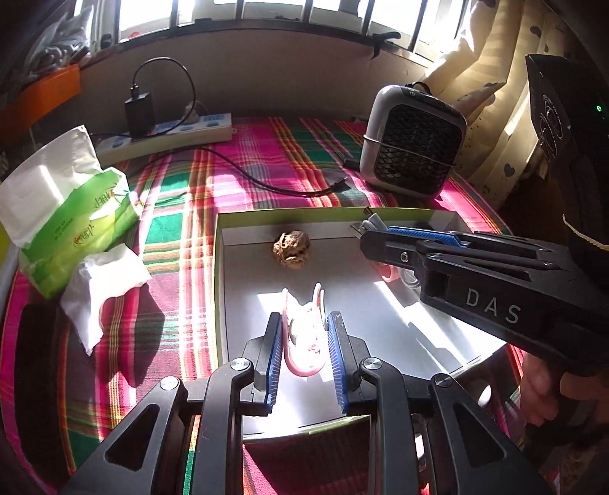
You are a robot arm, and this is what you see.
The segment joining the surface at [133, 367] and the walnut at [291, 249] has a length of 0.139 m.
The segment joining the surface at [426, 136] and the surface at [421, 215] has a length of 0.093 m.
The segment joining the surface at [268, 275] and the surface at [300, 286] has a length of 0.024 m.
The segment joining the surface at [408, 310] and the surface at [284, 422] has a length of 0.123 m.
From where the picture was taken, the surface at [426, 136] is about 0.205 m away.
